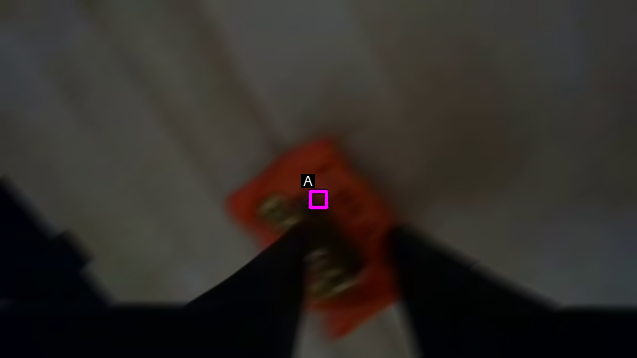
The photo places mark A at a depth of 11 cm.
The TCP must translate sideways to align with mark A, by 1 cm left.
